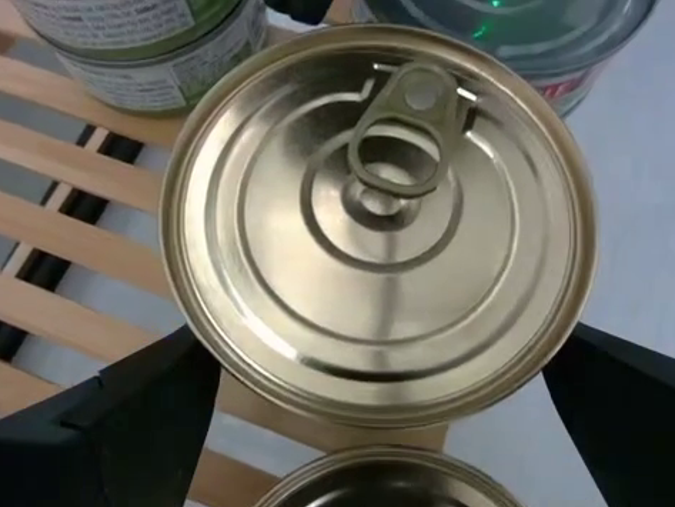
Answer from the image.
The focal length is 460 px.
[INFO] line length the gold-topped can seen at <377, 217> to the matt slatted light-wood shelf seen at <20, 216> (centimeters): 15.5
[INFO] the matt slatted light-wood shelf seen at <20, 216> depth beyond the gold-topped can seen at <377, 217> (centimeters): 8.1
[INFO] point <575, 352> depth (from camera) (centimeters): 9.0
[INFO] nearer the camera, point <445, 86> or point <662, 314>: point <445, 86>
